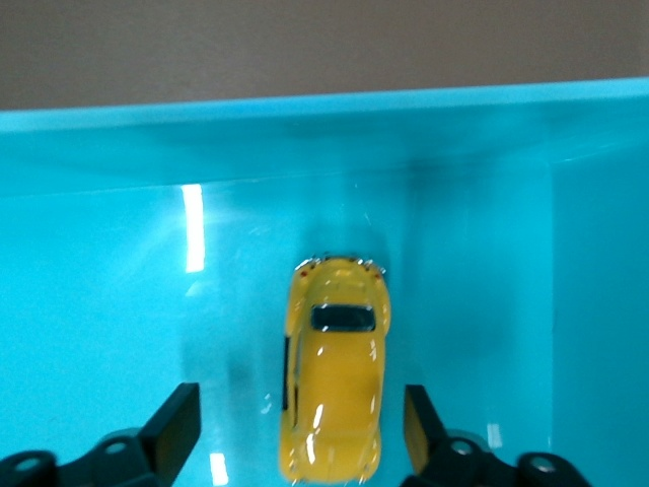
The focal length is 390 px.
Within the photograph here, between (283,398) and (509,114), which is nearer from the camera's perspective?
(509,114)

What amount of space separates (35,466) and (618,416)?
220mm

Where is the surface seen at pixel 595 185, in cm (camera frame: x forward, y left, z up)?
(17.4, -11.9, 2.8)

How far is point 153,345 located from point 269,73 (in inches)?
5.24

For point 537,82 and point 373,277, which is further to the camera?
point 537,82

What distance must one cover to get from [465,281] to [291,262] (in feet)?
0.278

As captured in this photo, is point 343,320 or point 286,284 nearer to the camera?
point 343,320

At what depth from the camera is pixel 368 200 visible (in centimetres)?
17.7

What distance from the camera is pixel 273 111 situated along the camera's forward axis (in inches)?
3.25

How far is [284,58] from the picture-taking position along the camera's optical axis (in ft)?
0.567

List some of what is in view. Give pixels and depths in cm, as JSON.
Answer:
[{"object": "yellow beetle car", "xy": [335, 370], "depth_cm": 15.3}]

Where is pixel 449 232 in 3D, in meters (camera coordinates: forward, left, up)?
(0.185, -0.057, 0.007)

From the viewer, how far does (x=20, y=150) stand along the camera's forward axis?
0.303 ft

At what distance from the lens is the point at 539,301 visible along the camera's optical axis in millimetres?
198

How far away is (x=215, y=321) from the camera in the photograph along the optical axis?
7.09 inches

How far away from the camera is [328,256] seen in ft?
0.587

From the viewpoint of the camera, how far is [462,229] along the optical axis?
0.186 m

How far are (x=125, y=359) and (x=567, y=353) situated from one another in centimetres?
21.4
